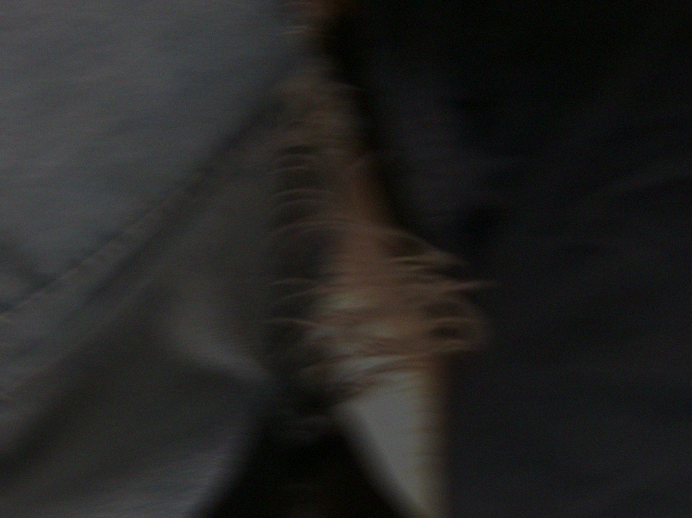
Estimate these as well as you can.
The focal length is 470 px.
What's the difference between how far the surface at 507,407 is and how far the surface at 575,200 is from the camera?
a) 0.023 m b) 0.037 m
b
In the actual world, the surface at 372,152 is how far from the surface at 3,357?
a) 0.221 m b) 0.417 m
a
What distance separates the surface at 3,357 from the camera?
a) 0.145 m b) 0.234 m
b
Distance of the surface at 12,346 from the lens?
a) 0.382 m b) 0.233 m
b
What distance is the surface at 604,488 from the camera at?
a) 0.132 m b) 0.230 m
b
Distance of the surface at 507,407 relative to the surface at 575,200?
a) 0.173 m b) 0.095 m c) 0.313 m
b
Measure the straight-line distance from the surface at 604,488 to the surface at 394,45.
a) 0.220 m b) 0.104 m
a
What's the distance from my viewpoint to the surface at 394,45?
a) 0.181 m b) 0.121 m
a
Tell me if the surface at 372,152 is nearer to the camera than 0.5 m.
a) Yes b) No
a
